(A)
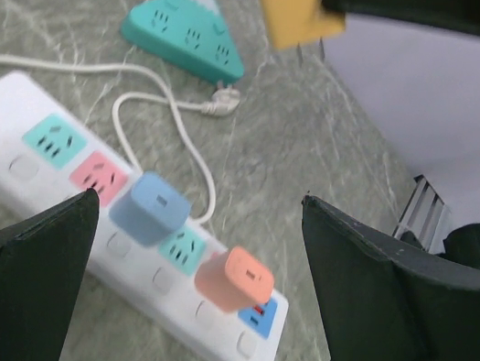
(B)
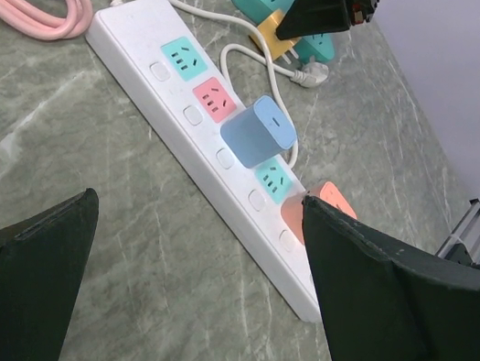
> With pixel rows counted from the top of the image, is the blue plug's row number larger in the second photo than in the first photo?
No.
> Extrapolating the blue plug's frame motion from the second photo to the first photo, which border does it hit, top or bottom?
Bottom.
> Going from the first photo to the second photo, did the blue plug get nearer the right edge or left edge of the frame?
Right edge.
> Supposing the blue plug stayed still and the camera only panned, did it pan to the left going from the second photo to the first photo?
No.
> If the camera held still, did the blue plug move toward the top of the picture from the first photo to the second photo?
Yes.
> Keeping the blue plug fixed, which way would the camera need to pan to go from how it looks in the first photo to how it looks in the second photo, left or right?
Left.
